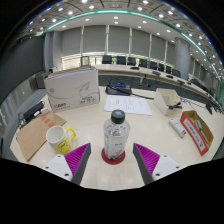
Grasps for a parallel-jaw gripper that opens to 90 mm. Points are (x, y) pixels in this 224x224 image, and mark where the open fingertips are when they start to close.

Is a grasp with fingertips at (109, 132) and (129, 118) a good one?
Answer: Yes

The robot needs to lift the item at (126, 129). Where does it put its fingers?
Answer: [[104, 116], [133, 122]]

